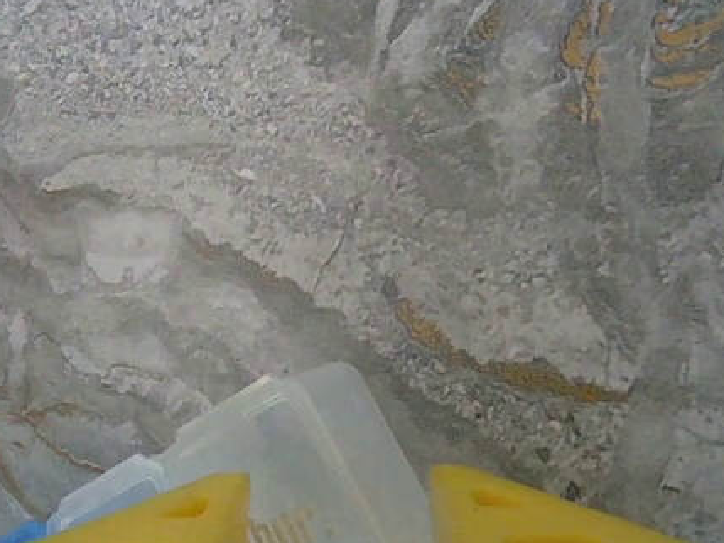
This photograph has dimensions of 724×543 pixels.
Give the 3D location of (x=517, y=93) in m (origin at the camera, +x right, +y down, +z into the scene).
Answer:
(0.023, -0.027, 0.100)

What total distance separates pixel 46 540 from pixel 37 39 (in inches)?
4.31

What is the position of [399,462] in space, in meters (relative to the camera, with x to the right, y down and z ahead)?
(0.006, 0.032, 0.111)

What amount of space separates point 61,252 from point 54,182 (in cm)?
1.5

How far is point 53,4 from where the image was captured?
0.135 metres

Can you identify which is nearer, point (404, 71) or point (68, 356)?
point (404, 71)

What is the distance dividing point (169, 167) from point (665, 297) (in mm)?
89

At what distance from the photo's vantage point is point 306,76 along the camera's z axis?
0.114 meters

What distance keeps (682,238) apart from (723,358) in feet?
0.056

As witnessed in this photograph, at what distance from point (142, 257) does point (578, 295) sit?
81 mm

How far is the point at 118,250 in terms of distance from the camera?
131 millimetres

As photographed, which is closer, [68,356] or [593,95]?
[593,95]

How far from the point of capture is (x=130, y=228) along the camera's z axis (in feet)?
0.425

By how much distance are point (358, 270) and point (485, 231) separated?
0.073 feet

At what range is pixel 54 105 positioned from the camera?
0.447 ft

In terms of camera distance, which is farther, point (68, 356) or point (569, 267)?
point (68, 356)

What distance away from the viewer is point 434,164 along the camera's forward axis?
10.6cm

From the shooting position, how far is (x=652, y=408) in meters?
0.095

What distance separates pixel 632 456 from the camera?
0.317ft

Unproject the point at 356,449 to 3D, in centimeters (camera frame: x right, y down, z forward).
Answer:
(-0.1, 3.1, 11.5)

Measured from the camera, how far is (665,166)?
3.67 inches

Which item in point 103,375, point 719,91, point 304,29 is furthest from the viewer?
point 103,375

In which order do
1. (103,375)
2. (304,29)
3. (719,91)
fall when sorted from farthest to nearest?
(103,375) → (304,29) → (719,91)
